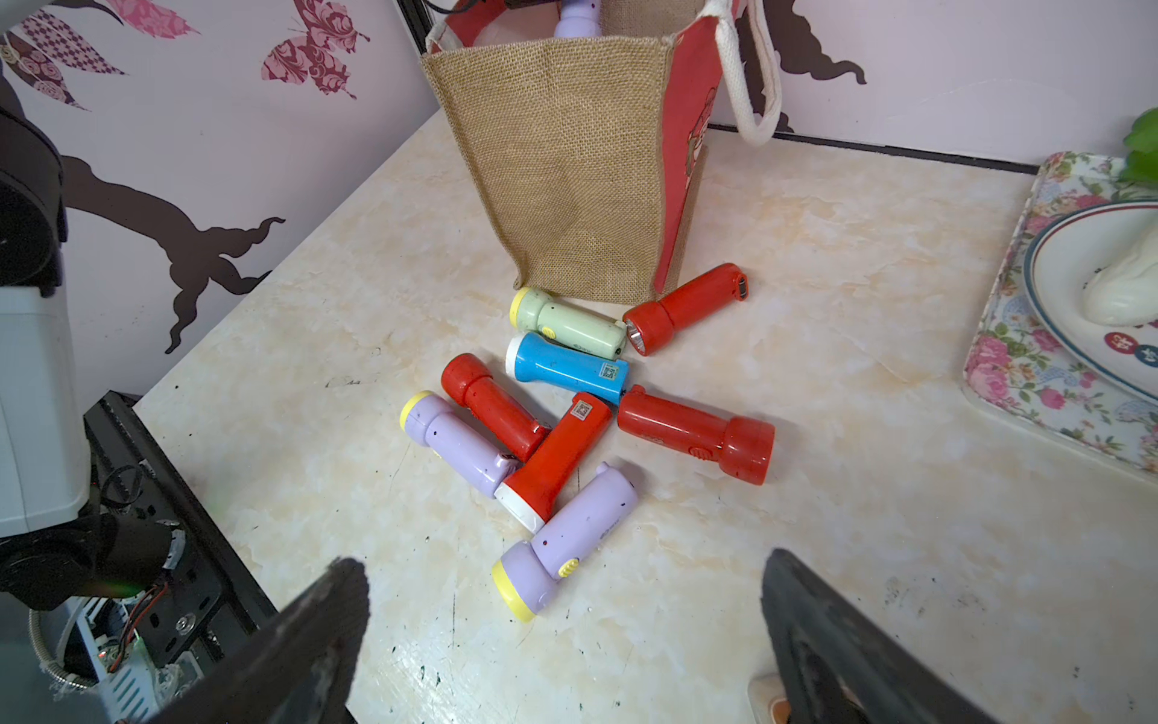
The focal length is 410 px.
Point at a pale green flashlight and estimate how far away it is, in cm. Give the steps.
Location: (581, 330)
Edges: (512, 303), (624, 344)
Size in the image = √((624 - 512)² + (344 - 303)²) = 119 px
Actual size ≈ 12.3 cm
Depth = focal length · actual size / size in the image = 410 · 12.3 / 119 = 42.4 cm
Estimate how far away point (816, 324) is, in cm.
38.5
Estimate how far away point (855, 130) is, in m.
0.51
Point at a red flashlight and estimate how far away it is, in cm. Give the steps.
Location: (737, 441)
Edges: (618, 411), (771, 456)
Size in the image = √((771 - 618)² + (456 - 411)²) = 159 px
Actual size ≈ 12.1 cm
Depth = focal length · actual size / size in the image = 410 · 12.1 / 159 = 31.2 cm
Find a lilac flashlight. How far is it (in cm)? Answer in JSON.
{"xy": [537, 564], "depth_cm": 30.0}
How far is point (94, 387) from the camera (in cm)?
56.2
